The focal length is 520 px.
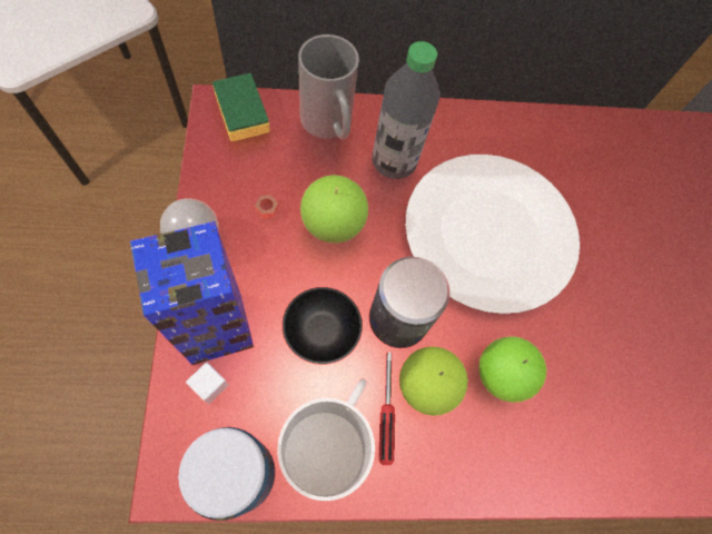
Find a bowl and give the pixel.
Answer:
[322, 325]

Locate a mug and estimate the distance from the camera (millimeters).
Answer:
(327, 92), 643 millimeters

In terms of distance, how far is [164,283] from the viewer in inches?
16.90

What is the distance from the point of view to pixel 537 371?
55.8 cm

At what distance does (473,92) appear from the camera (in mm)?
1108

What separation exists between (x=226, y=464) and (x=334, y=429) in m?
0.158

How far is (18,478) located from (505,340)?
1374mm

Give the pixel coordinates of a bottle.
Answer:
(406, 114)

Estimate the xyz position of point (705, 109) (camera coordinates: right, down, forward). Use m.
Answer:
(0.917, -0.413, 1.367)

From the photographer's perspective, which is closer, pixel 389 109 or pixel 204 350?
pixel 204 350

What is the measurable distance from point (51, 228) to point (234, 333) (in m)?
1.374

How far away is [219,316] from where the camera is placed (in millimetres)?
475

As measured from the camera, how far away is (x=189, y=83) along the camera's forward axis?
6.155 ft

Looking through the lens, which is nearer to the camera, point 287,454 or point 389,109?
point 287,454

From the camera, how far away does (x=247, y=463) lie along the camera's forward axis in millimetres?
444

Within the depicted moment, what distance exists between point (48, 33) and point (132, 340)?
0.840 m

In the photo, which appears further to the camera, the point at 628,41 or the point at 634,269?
the point at 628,41

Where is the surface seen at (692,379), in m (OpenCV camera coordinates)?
(0.410, 0.138, 0.635)

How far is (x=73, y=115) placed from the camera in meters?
1.785

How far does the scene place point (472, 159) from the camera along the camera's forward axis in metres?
0.716

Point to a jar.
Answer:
(226,474)
